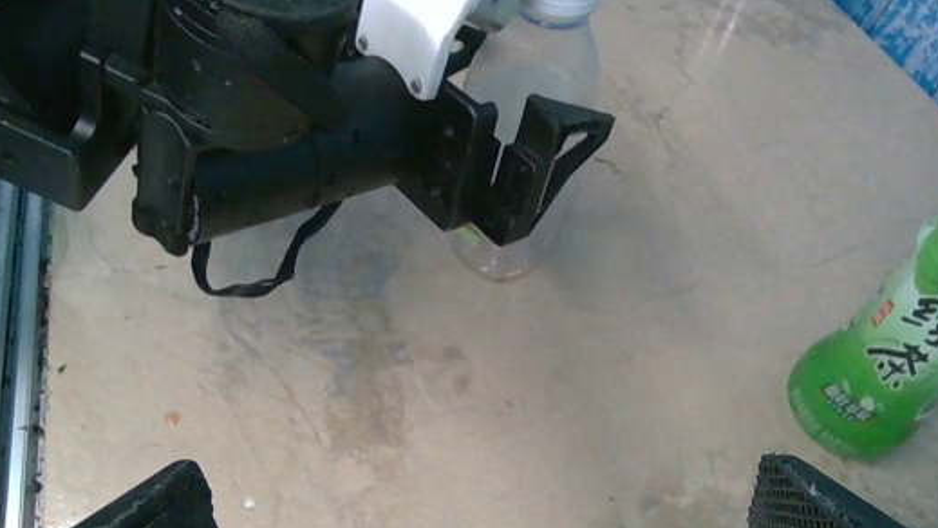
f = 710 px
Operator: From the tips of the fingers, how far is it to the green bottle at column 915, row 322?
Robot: Approximately 30.1 cm.
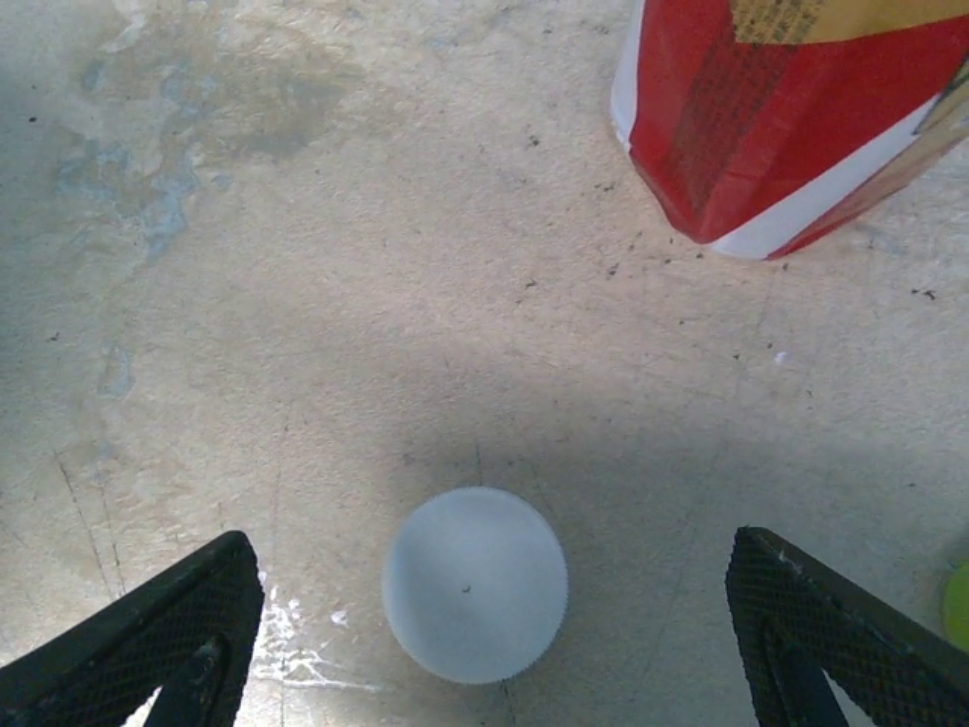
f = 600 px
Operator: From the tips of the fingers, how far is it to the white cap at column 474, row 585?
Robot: Approximately 3.4 cm.
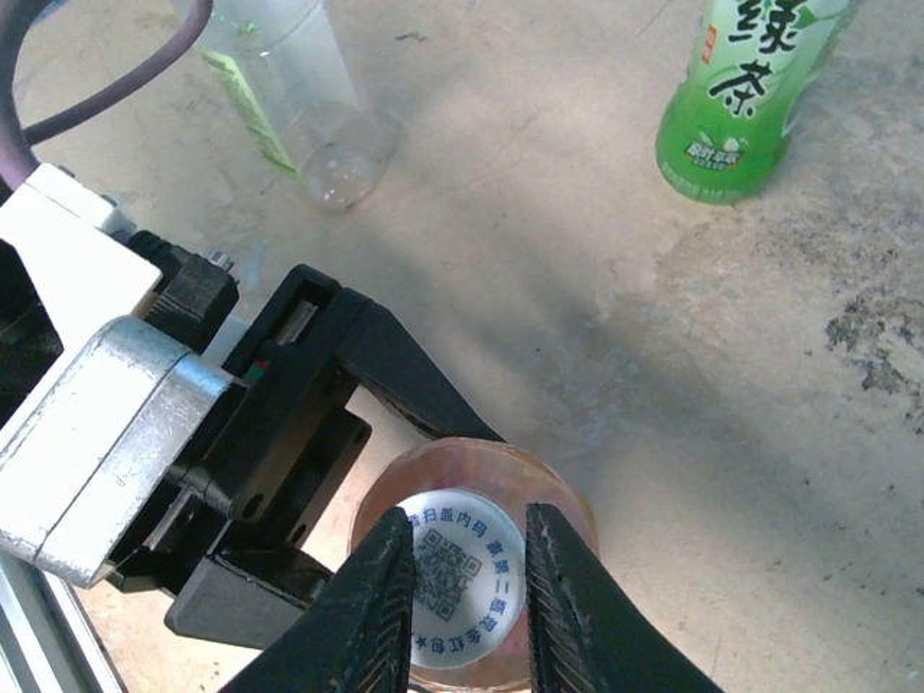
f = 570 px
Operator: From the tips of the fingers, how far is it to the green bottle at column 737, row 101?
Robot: Approximately 24.4 cm.
